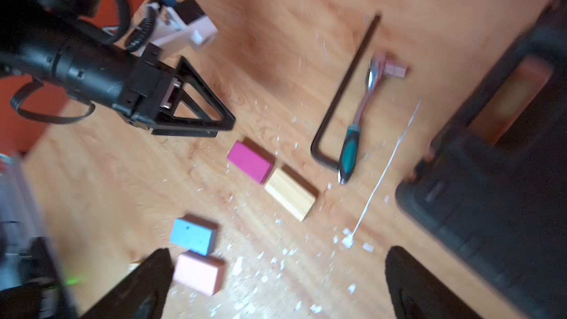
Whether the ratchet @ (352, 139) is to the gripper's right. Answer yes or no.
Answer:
Yes.
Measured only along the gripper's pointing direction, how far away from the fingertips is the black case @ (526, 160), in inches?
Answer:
Approx. 3.6 in.
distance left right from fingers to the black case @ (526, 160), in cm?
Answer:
Right: 19.6 cm.
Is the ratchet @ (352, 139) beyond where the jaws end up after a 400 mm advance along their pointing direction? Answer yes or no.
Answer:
No.
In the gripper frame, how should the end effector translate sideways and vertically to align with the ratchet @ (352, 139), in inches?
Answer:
Right: 3.2 in, down: 1.5 in.
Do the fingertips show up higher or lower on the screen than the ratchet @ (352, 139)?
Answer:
Lower.
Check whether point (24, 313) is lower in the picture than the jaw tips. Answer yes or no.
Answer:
Yes.
